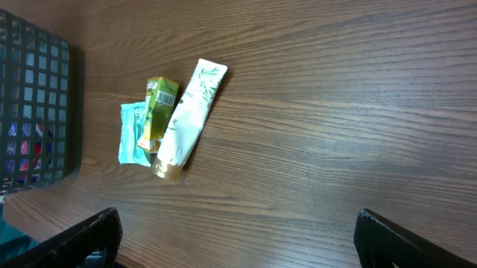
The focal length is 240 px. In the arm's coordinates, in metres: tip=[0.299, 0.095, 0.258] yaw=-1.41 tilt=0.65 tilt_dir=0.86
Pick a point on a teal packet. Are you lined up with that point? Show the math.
Teal packet: pixel (131, 155)
Spot straight below the gripper: (322, 167)
Gap right in the picture ≈ -0.347 m
Gap up in the picture ≈ 0.010 m
Picture right, in the arm's axes = (cos(yaw), sin(yaw)) = (cos(-1.41), sin(-1.41)) = (0.160, -0.987)
Picture up, in the arm's axes = (-sin(yaw), cos(yaw)) = (0.987, 0.160)
Move = gap right × picture right + gap up × picture up = -0.347 × (0.160, -0.987) + 0.010 × (0.987, 0.160) = (-0.046, 0.344) m
Goal = tip + move = (0.299, 0.095) + (-0.046, 0.344) = (0.253, 0.439) m
Length of the move = √((-0.046)² + 0.344²) = 0.347 m
Lined up (within 0.02 m)? 0.347 ≥ 0.02, so no
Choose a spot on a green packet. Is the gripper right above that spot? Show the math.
Green packet: pixel (162, 88)
Spot straight below the gripper: (322, 167)
Gap right in the picture ≈ -0.255 m
Gap up in the picture ≈ 0.129 m
Picture right, in the arm's axes = (cos(yaw), sin(yaw)) = (cos(-1.41), sin(-1.41)) = (0.160, -0.987)
Picture up, in the arm's axes = (-sin(yaw), cos(yaw)) = (0.987, 0.160)
Move = gap right × picture right + gap up × picture up = -0.255 × (0.160, -0.987) + 0.129 × (0.987, 0.160) = (0.087, 0.272) m
Goal = tip + move = (0.299, 0.095) + (0.087, 0.272) = (0.386, 0.367) m
Length of the move = √(0.087² + 0.272²) = 0.286 m
Lined up (within 0.02 m)? 0.286 ≥ 0.02, so no
